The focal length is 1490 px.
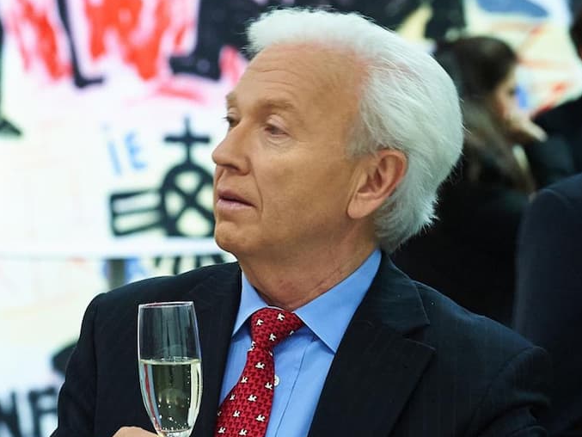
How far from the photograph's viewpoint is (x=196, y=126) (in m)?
6.09

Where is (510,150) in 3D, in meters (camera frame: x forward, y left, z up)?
(4.40, -0.63, 0.20)

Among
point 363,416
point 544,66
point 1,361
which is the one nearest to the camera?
point 363,416

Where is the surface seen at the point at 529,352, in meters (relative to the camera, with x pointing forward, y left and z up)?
(2.40, -0.38, -0.21)

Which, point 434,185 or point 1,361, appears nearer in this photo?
point 434,185

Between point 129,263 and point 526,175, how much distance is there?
1.90m

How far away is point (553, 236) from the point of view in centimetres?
268

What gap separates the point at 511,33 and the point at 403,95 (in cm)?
442

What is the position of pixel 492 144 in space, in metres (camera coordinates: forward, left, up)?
(4.36, -0.58, 0.21)

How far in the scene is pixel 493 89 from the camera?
4.55m

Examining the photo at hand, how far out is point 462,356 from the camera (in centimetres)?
237

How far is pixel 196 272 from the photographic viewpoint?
260 cm

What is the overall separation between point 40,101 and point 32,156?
216 mm

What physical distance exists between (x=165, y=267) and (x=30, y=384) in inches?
29.3

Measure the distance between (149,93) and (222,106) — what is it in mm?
324

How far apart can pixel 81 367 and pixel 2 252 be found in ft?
10.6

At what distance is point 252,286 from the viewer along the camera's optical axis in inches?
98.7

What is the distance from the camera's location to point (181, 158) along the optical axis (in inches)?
239

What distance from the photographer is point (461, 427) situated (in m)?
2.30

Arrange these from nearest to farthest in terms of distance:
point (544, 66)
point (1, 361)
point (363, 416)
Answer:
point (363, 416)
point (1, 361)
point (544, 66)

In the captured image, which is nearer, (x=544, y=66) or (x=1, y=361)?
(x=1, y=361)

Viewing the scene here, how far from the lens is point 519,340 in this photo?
2.42 m
